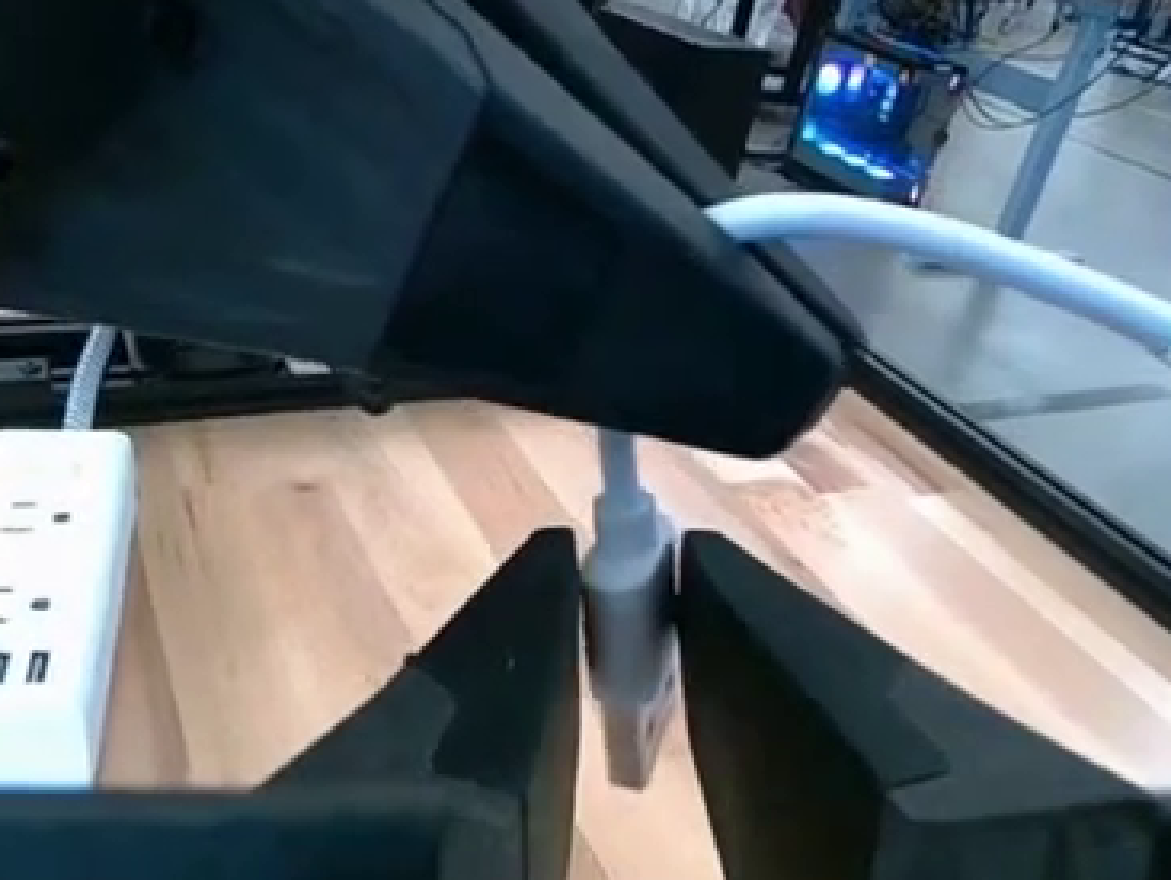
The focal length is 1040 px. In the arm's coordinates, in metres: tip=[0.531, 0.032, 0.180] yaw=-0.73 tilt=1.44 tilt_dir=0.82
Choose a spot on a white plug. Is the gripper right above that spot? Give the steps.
White plug: pixel (628, 667)
Where the gripper would land: (635, 569)
Offset right in the image ≈ -0.001 m
Offset up in the image ≈ -0.011 m
Image right, in the arm's axes = (cos(yaw), sin(yaw)) = (cos(-0.73), sin(-0.73)) = (0.745, -0.667)
Image up, in the arm's axes = (-sin(yaw), cos(yaw)) = (0.667, 0.745)
Move = offset right × image right + offset up × image up = -0.001 × (0.745, -0.667) + (-0.011) × (0.667, 0.745) = (-0.008, -0.008) m
New position = tip + move = (0.531, 0.032) + (-0.008, -0.008) = (0.523, 0.024) m
Length of the move = √((-0.008)² + (-0.008)²) = 0.011 m
Lined up (within 0.02 m)? 0.011 < 0.02, so yes
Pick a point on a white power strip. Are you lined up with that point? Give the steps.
White power strip: pixel (14, 612)
Where the gripper would land: (635, 569)
Offset right in the image ≈ -0.142 m
Offset up in the image ≈ 0.145 m, after correcting for the viewing angle (in raw pixels, the point is below the landing spot)
Image right, in the arm's axes = (cos(yaw), sin(yaw)) = (cos(-0.73), sin(-0.73)) = (0.745, -0.667)
Image up, in the arm's axes = (-sin(yaw), cos(yaw)) = (0.667, 0.745)
Move = offset right × image right + offset up × image up = -0.142 × (0.745, -0.667) + 0.145 × (0.667, 0.745) = (-0.009, 0.203) m
New position = tip + move = (0.531, 0.032) + (-0.009, 0.203) = (0.522, 0.235) m
Length of the move = √((-0.009)² + 0.203²) = 0.203 m
Lined up (within 0.02 m)? 0.203 ≥ 0.02, so no
